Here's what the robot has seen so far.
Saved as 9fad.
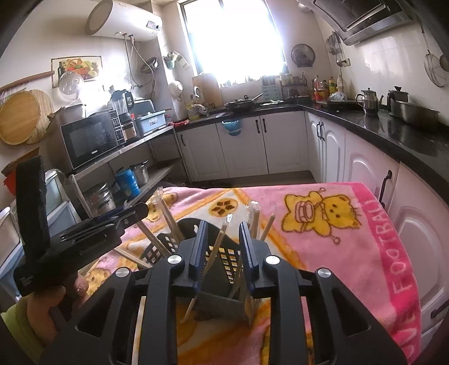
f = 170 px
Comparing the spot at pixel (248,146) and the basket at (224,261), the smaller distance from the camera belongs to the basket at (224,261).
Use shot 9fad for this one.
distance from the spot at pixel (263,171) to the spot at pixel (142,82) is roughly 170.3 cm
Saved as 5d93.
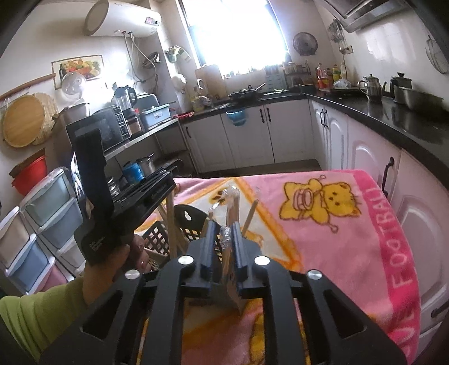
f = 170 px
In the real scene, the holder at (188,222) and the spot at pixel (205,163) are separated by 164.0 cm, point to point.
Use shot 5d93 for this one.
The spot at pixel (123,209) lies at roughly 14.2 cm from the camera.
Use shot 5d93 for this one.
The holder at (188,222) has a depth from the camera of 25.1 cm.
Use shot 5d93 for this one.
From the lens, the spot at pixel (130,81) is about 141.3 cm away.
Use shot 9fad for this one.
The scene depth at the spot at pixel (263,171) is 167.8 cm.
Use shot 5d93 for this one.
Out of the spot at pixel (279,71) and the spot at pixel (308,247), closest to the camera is the spot at pixel (308,247).
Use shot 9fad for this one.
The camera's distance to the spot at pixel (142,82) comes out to 157.4 cm.
